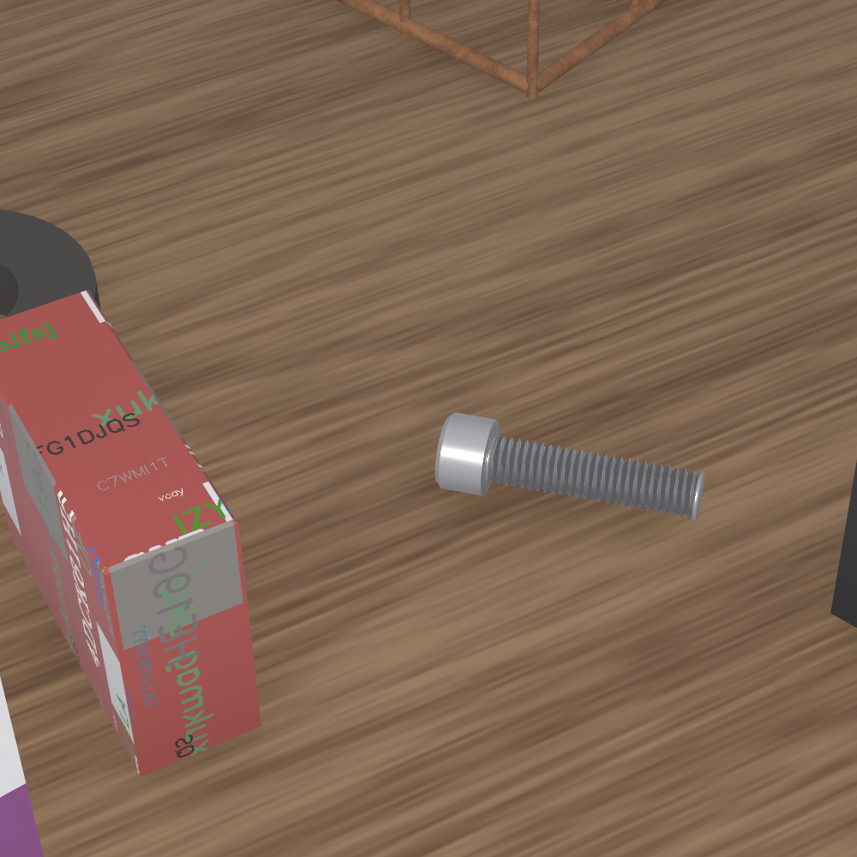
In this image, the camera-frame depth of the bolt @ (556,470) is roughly 20.4 inches.
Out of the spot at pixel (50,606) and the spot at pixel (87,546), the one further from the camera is the spot at pixel (50,606).
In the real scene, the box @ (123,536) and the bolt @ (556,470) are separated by 4.9 inches, point to point.
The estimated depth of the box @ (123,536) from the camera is 17.0 inches.
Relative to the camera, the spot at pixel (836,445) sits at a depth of 21.3 inches.
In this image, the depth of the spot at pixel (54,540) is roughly 18.3 inches.
